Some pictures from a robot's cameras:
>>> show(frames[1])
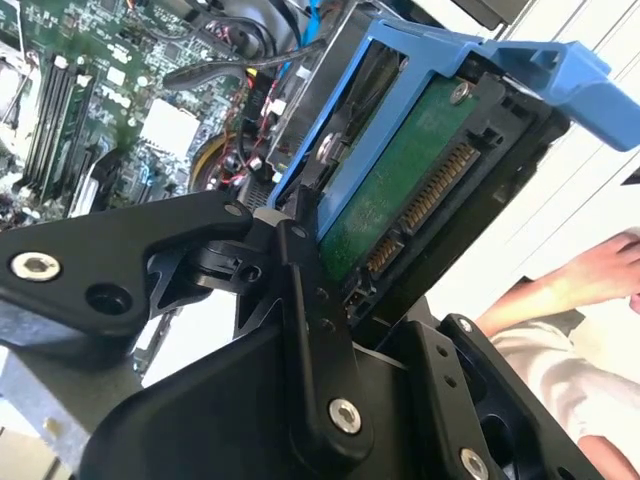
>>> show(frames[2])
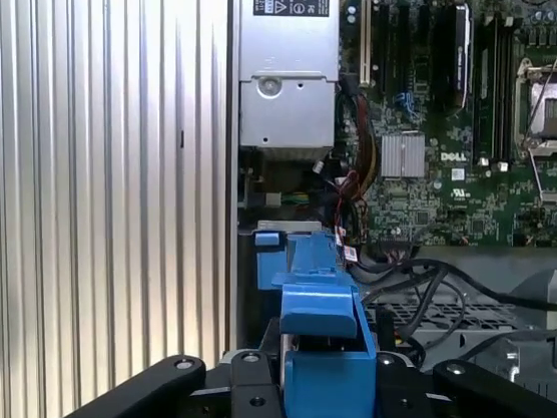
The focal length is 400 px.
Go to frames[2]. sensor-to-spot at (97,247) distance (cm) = 42.3
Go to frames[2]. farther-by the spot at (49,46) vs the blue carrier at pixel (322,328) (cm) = 31.2
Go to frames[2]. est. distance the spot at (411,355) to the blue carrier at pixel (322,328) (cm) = 25.9
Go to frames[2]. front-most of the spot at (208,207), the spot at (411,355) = spot at (411,355)
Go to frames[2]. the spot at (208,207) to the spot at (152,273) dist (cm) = 9.3
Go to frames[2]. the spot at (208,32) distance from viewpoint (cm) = 42.3
